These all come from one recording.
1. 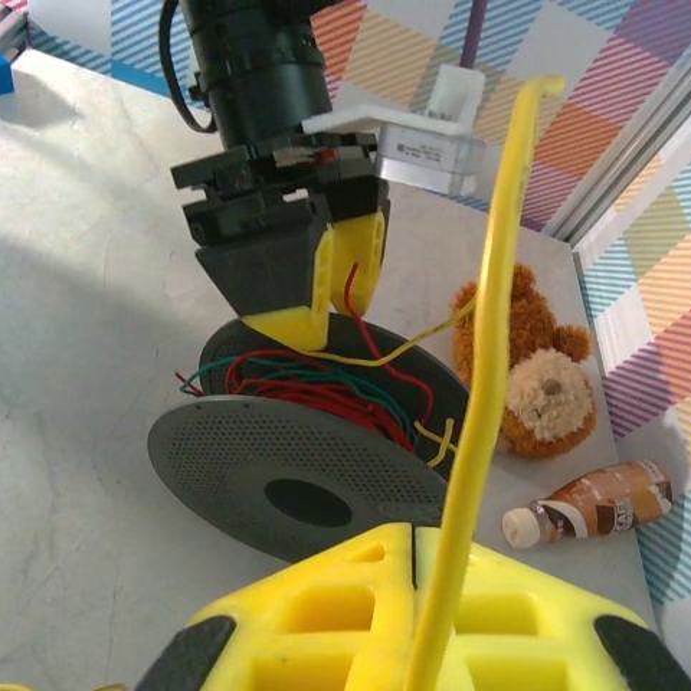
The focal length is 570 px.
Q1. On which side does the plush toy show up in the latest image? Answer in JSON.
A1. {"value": "right"}

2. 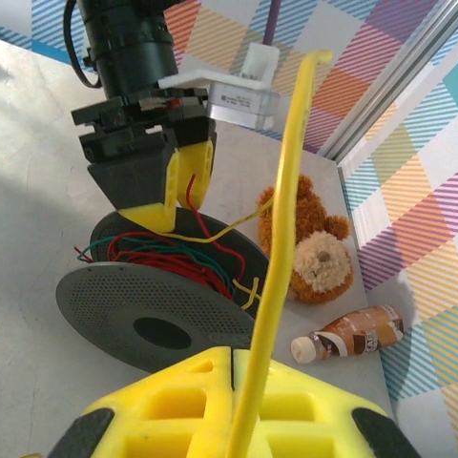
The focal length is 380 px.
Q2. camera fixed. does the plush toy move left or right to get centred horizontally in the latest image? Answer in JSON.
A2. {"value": "left"}

